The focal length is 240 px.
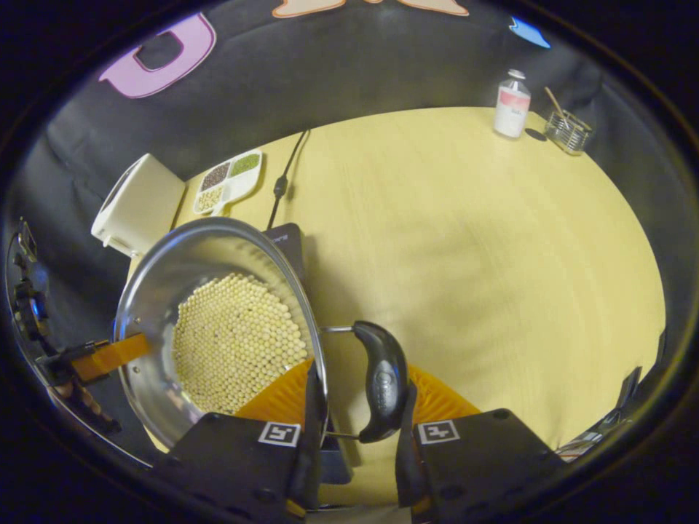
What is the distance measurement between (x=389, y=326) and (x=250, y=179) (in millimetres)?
363

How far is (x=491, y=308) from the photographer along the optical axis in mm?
225

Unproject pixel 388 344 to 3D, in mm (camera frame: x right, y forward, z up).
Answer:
(20, 114, -49)

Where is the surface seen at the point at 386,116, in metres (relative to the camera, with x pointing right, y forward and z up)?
(0.079, 0.420, 0.365)

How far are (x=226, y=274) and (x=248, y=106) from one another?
1.307ft

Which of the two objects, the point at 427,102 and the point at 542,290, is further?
the point at 427,102

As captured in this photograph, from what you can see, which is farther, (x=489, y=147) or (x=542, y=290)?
(x=489, y=147)

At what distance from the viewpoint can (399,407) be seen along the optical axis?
9.3cm

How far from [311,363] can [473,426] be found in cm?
10.2

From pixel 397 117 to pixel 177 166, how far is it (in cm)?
51.5

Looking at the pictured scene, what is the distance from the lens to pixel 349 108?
1.331ft

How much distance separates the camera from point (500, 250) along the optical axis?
25.1 centimetres

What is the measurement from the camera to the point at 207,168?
454mm

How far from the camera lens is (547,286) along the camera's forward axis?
0.214 metres

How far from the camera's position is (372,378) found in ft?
0.349

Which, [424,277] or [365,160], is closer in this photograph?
[424,277]

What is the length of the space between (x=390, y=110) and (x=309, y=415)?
1.923 feet

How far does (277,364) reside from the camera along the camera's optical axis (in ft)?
0.596

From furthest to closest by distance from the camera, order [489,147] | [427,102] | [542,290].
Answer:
[427,102], [489,147], [542,290]

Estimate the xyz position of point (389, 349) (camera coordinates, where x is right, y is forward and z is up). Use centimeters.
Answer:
(2.0, 11.2, -5.1)

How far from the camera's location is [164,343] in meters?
0.205

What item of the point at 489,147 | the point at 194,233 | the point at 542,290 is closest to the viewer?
the point at 194,233

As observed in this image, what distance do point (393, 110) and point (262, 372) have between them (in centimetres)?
58.7
